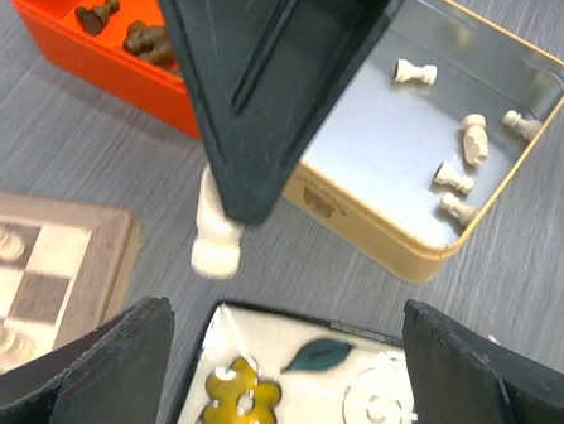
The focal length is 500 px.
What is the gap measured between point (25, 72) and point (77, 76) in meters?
0.043

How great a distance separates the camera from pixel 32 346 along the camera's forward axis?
28.6 centimetres

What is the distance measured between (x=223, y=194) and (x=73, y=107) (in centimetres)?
29.8

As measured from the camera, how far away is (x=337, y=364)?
288 mm

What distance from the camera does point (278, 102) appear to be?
142 mm

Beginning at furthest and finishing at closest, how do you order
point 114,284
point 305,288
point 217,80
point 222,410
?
point 305,288 > point 114,284 > point 222,410 > point 217,80

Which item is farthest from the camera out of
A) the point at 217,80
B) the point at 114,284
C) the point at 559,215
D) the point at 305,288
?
the point at 559,215

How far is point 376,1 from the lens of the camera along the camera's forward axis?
12.9 cm

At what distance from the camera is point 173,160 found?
37.5cm

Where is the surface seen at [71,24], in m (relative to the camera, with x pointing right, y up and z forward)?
(-0.177, 0.157, 0.433)

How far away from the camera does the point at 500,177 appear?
36.2cm

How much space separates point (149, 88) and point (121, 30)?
0.343ft

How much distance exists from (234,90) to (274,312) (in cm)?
18.4

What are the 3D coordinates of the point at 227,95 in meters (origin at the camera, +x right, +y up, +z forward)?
(-0.015, 0.032, 0.139)

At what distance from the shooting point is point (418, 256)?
0.946 ft

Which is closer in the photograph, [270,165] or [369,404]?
[270,165]

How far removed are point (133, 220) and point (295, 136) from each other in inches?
8.26

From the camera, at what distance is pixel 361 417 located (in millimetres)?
278

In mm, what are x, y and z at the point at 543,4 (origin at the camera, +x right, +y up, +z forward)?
(238, 188, 455)

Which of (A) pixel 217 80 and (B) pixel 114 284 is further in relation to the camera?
(B) pixel 114 284

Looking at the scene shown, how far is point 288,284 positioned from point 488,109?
0.700 ft

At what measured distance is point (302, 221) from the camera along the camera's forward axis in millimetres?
351
